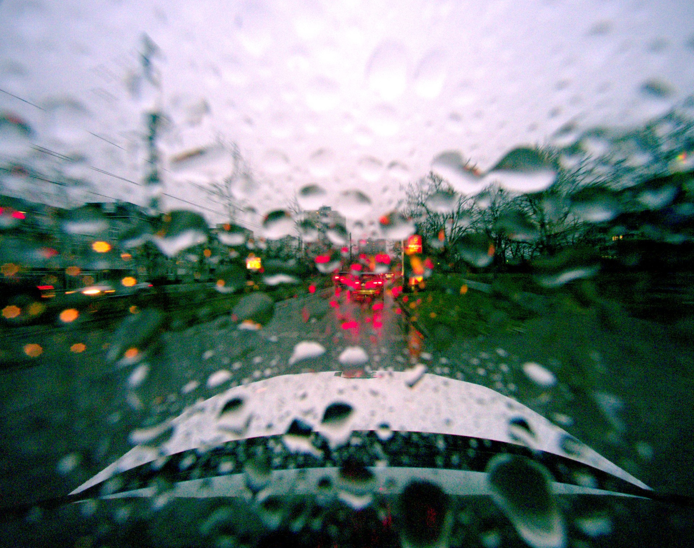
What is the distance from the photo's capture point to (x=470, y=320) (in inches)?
293

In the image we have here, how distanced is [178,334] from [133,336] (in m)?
0.99

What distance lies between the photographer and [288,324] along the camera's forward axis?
8.06 metres

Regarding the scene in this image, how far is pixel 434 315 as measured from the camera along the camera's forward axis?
27.5ft

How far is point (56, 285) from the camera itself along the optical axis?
16.6ft

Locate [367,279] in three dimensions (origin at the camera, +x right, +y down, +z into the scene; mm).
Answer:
(803, 356, 13301)

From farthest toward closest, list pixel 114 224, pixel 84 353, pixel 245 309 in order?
pixel 114 224, pixel 245 309, pixel 84 353

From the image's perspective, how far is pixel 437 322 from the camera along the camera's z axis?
7514mm

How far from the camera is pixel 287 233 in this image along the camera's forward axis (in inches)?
1720

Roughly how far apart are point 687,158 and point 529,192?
1753 mm

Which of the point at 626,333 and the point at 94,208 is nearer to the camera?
the point at 626,333

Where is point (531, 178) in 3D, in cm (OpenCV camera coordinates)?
(242, -125, 350)

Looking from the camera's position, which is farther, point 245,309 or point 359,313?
point 359,313

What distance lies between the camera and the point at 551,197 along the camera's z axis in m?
3.67

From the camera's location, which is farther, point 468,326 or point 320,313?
point 320,313

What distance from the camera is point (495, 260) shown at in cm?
3549

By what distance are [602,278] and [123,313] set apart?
121 feet

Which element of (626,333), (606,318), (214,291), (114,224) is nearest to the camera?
(626,333)

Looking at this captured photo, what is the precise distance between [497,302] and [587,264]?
4218 centimetres

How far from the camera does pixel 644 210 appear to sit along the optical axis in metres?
7.06

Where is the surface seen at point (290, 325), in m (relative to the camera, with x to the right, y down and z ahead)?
(-1.86, 1.58, 7.81)

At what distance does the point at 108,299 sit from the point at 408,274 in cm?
1934

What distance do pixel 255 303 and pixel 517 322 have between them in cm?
1047
